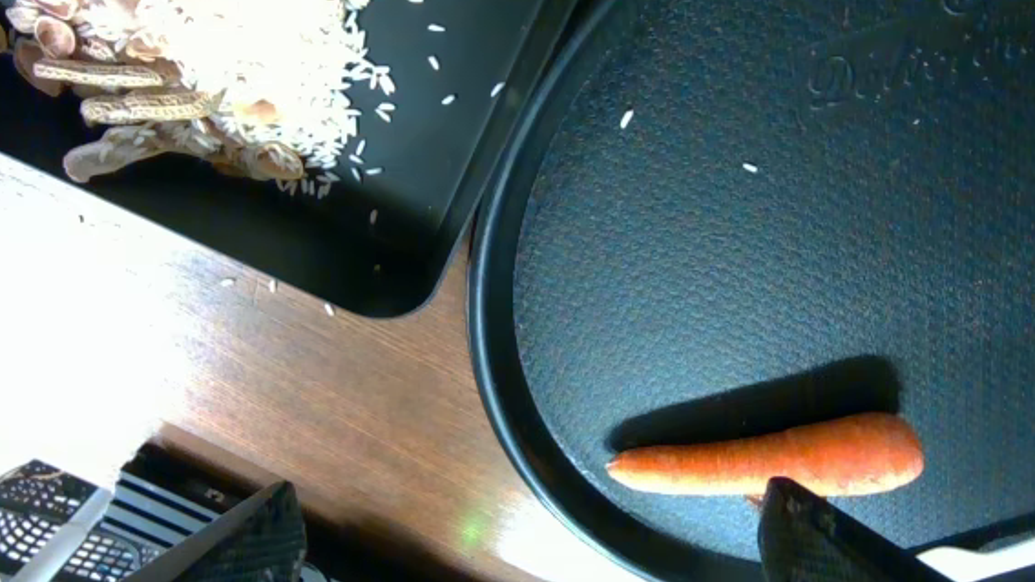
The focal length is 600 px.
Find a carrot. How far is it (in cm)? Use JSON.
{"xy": [853, 455], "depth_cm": 24.1}
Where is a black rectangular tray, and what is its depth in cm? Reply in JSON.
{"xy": [371, 265], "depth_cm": 23.0}
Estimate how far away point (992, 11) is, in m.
0.18
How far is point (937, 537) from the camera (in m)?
0.29
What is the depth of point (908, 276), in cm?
22.4
